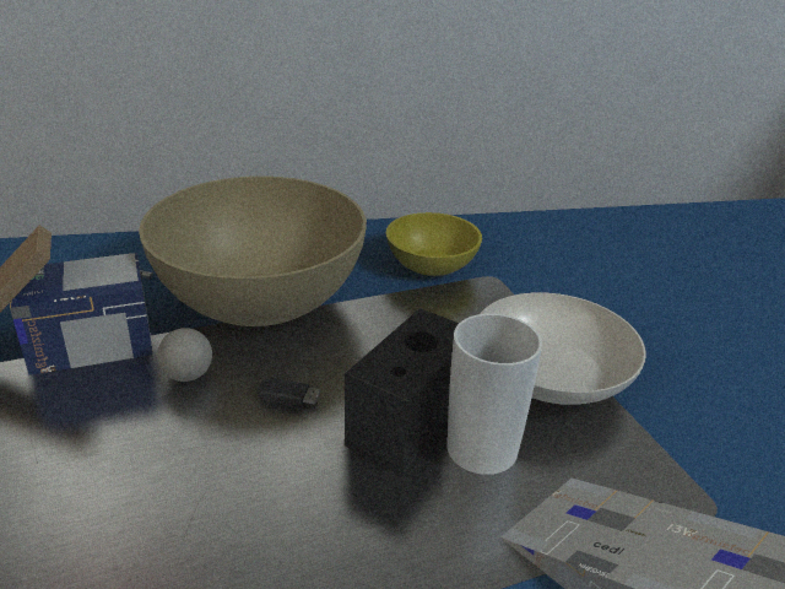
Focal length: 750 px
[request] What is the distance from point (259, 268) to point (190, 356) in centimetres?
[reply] roughly 17.2 cm
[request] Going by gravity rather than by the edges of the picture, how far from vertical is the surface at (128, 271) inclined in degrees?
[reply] roughly 90 degrees
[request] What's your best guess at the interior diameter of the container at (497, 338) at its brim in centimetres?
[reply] roughly 5.1 cm
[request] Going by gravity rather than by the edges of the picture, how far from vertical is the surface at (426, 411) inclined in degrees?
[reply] roughly 0 degrees
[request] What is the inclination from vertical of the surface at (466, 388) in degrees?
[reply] roughly 1 degree
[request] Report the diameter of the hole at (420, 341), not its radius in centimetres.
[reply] roughly 2.4 cm
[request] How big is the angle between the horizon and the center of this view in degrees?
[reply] roughly 32 degrees
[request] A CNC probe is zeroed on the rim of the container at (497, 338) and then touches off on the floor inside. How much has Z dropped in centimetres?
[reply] roughly 9.1 cm
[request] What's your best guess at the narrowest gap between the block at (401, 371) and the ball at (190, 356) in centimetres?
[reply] roughly 12.2 cm
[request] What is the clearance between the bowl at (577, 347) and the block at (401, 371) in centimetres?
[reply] roughly 1.0 cm
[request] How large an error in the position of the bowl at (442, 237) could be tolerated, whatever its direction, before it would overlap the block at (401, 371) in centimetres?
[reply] roughly 12.9 cm
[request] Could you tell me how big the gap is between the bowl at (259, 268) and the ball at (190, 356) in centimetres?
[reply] roughly 2.1 cm
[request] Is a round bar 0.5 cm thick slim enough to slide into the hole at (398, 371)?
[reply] yes
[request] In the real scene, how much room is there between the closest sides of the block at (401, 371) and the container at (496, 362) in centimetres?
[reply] roughly 0.5 cm
